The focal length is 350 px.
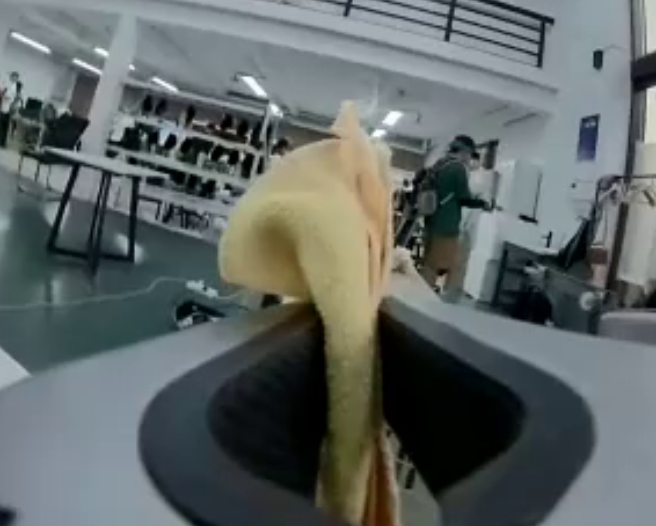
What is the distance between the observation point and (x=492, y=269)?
151.28 inches

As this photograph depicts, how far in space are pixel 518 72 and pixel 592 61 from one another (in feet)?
2.869

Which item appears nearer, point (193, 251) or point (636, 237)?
point (636, 237)

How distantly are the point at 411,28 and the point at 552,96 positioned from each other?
1.957m

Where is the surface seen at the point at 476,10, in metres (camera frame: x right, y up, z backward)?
(1.869, 2.990, -3.239)

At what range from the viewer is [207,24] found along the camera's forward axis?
3.167 m

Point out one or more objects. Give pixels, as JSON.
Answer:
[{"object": "cloth", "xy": [328, 237]}]

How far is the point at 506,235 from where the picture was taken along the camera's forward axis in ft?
12.166

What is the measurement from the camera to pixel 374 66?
331.0 centimetres

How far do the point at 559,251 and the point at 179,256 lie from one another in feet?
11.358

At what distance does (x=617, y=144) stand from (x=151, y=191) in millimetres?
5135

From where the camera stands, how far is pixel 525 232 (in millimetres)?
3598

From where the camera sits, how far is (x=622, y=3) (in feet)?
6.914

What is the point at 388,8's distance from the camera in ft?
10.879

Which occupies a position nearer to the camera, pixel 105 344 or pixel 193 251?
pixel 105 344

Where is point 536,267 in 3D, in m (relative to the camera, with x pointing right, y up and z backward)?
(1.806, -0.144, -2.860)

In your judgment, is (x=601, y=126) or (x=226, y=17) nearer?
(x=601, y=126)

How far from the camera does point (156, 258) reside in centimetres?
292.9
